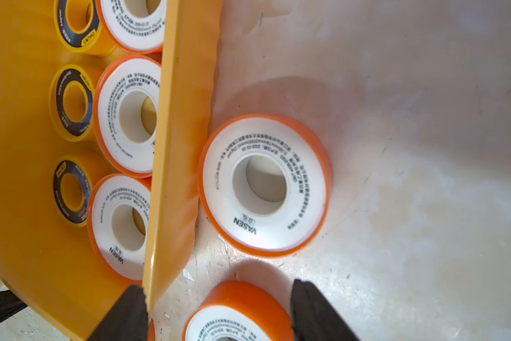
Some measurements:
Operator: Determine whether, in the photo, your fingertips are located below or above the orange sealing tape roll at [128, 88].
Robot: Below.
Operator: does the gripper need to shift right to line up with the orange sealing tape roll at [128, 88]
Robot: No.
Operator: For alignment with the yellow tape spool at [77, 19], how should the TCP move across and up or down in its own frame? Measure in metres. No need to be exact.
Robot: Left by 0.11 m, up by 0.07 m.
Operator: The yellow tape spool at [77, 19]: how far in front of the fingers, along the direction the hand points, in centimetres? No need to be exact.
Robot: Approximately 17 cm.
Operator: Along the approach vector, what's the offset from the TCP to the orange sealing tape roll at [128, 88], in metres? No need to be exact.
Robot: Approximately 0.12 m.
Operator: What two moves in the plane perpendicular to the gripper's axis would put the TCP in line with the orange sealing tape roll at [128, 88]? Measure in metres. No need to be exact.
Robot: Left by 0.06 m, up by 0.03 m.
